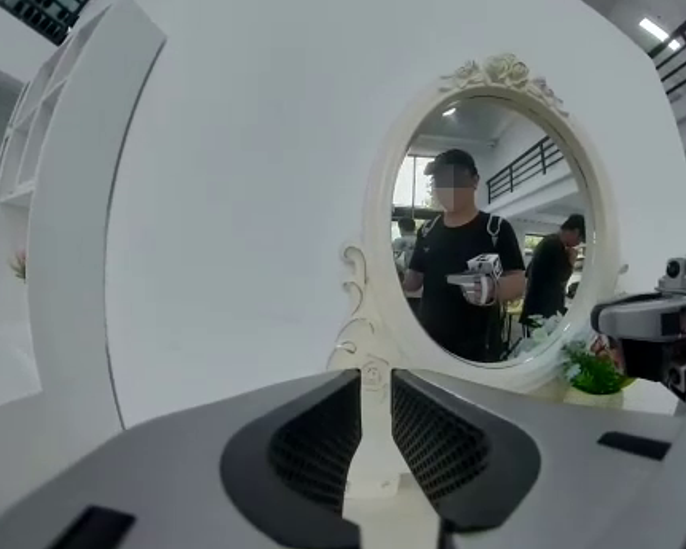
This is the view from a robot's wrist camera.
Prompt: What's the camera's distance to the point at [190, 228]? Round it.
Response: Around 21 inches.

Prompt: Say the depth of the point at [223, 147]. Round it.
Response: Around 20 inches.

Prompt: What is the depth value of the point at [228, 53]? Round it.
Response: Around 20 inches.

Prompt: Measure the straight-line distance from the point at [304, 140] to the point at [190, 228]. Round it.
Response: Around 13 inches.

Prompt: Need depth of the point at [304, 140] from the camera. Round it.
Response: Around 18 inches.

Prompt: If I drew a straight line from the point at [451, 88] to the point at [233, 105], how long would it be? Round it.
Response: Around 20 inches.

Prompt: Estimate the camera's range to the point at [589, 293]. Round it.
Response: Around 14 inches.

